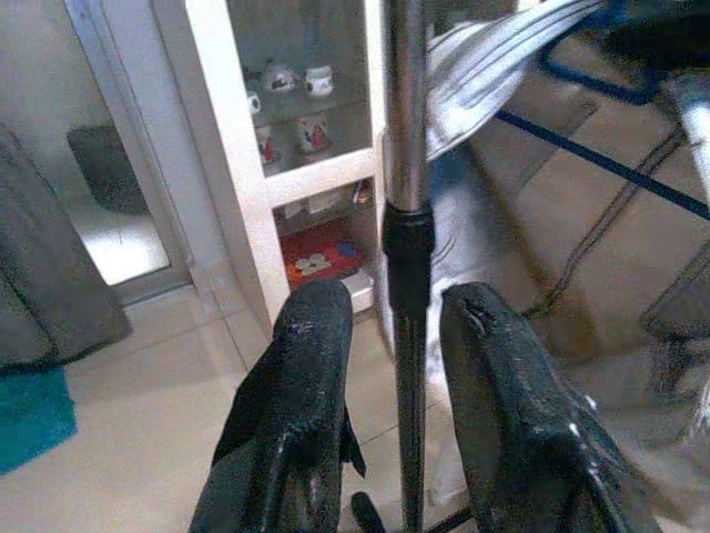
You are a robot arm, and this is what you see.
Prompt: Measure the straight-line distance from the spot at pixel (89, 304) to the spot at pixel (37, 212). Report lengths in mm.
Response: 233 millimeters

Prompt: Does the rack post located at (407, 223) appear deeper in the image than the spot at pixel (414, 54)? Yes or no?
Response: Yes

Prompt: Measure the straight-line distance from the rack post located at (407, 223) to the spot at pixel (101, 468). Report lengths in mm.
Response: 960 millimeters

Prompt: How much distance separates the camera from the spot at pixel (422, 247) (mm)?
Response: 248 millimeters

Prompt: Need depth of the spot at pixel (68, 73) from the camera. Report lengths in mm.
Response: 936 millimeters

